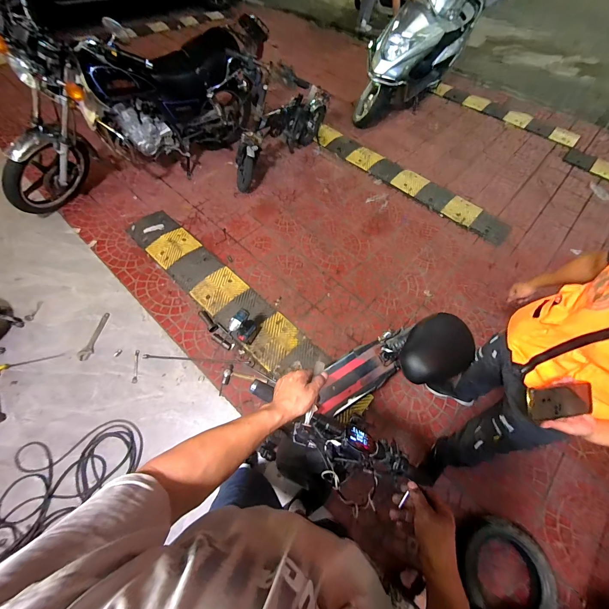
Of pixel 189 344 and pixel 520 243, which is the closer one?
pixel 189 344

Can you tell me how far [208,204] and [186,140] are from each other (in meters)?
0.512

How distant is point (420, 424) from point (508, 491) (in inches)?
19.45

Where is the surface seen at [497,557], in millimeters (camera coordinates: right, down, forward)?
(860, 1130, 1259)

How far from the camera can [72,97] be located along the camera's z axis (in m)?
1.511

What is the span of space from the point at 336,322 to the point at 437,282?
2.567 feet

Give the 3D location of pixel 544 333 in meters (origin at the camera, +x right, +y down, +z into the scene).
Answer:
(0.639, 0.078, 0.752)

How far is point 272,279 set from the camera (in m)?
1.868

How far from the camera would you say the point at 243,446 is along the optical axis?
1.577ft

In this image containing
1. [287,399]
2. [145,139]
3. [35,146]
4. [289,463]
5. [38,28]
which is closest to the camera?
[287,399]

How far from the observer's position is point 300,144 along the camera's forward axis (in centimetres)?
252.1

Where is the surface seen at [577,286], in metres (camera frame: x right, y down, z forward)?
(0.714, -0.048, 0.739)

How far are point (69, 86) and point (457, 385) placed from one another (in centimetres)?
254.3

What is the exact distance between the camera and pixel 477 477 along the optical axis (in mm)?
1438

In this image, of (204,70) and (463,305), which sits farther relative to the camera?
(204,70)

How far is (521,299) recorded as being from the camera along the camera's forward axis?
42.17 inches

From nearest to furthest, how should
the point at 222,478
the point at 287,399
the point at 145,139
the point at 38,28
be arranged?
1. the point at 222,478
2. the point at 287,399
3. the point at 38,28
4. the point at 145,139

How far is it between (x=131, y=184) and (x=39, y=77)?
88.8 cm

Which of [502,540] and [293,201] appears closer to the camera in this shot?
[502,540]

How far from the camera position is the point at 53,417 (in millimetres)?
1466

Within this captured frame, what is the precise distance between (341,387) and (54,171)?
2305mm

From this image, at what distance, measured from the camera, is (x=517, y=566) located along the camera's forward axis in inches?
47.29

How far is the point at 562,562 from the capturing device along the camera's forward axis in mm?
1232
